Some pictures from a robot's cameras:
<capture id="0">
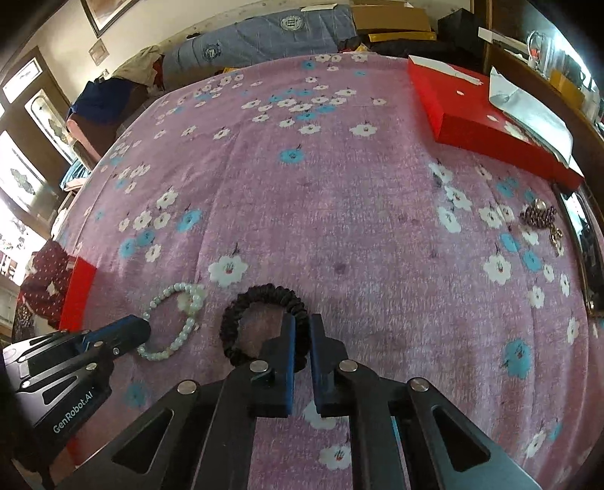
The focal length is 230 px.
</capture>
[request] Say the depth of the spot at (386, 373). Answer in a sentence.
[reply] It's roughly 110 mm from the lens.
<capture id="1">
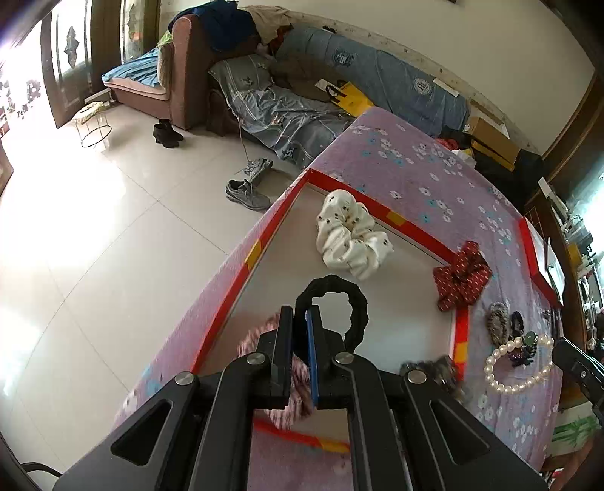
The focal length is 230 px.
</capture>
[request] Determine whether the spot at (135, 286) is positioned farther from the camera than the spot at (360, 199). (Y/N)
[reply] Y
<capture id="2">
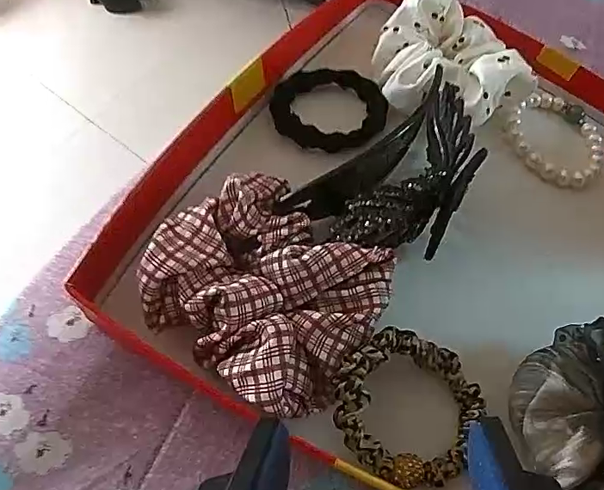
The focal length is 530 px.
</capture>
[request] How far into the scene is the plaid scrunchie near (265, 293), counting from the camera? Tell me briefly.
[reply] About 178 mm.
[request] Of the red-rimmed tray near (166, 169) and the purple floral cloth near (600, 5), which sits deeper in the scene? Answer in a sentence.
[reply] The purple floral cloth is the more distant one.
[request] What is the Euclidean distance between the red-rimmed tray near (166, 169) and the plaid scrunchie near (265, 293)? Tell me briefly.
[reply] Somewhere around 74 mm.
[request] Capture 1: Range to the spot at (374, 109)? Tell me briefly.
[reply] Depth: 535 mm.
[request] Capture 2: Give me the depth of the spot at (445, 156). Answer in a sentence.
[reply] The spot at (445, 156) sits about 213 mm away.
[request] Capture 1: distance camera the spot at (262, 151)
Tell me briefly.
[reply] Around 1481 mm.
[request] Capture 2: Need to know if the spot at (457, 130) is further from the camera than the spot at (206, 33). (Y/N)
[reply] N
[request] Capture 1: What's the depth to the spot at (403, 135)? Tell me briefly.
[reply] 492 mm, roughly.
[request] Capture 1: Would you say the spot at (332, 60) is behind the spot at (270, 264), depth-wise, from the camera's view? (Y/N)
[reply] Y
